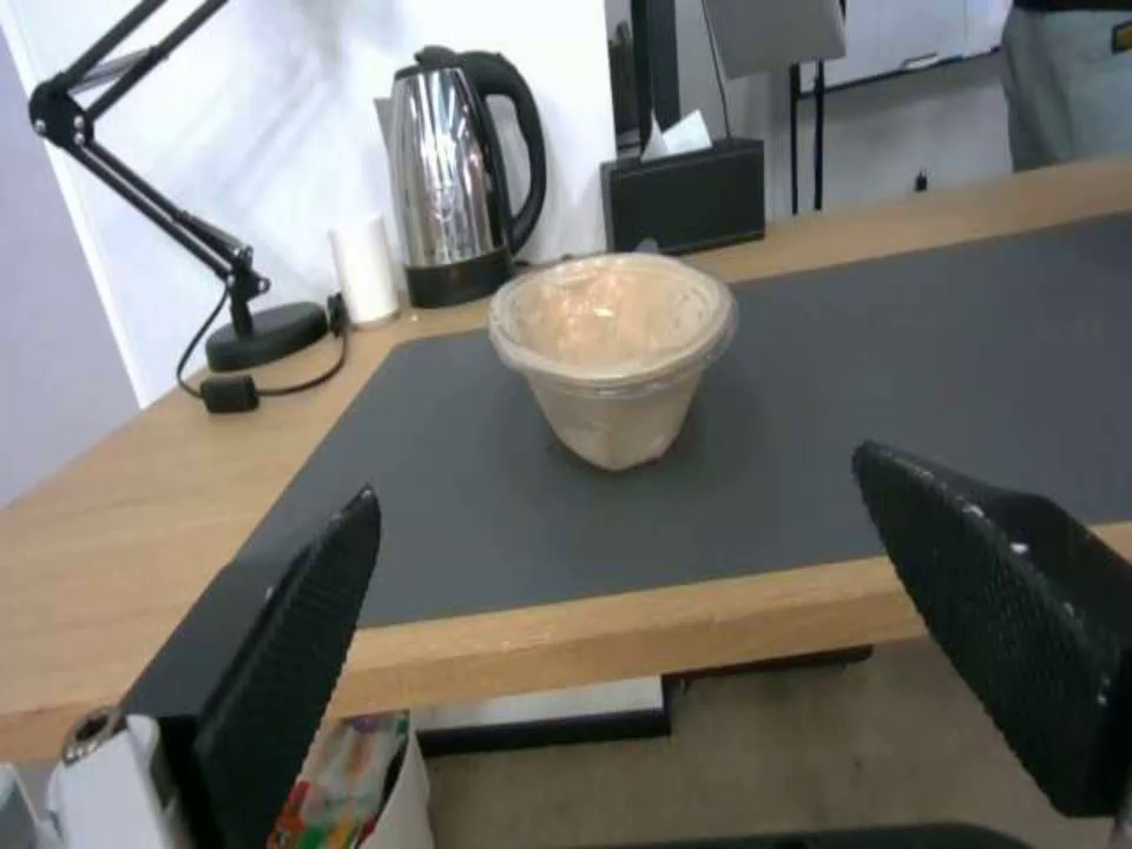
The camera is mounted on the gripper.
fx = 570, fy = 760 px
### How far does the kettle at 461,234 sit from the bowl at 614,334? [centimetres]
36.7 centimetres

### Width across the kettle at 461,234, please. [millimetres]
198 millimetres

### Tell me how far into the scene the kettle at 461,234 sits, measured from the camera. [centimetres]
71.6 centimetres

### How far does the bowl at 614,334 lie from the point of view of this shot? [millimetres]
419 millimetres

